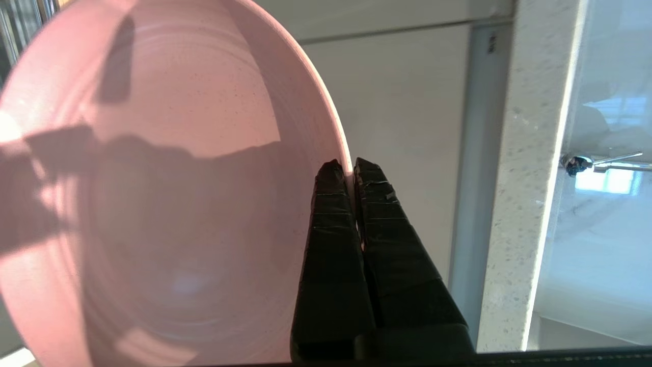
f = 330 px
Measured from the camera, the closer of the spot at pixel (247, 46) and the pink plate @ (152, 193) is the spot at pixel (247, 46).
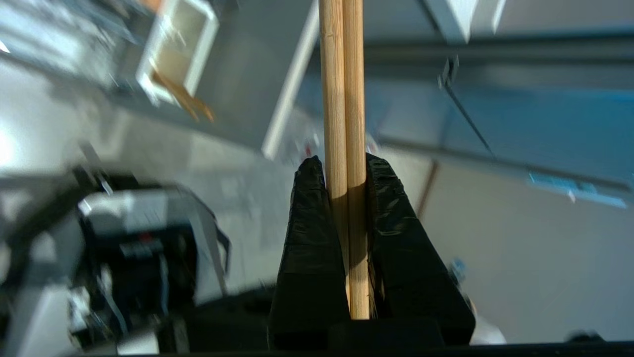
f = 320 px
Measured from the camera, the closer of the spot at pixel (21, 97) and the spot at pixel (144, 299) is the spot at pixel (21, 97).
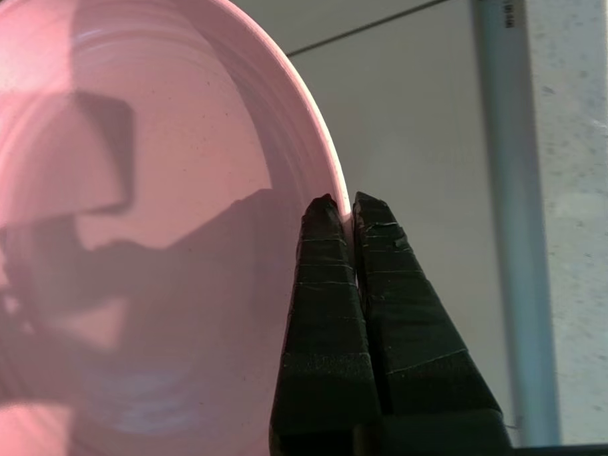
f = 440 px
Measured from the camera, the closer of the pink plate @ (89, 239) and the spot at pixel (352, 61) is the pink plate @ (89, 239).
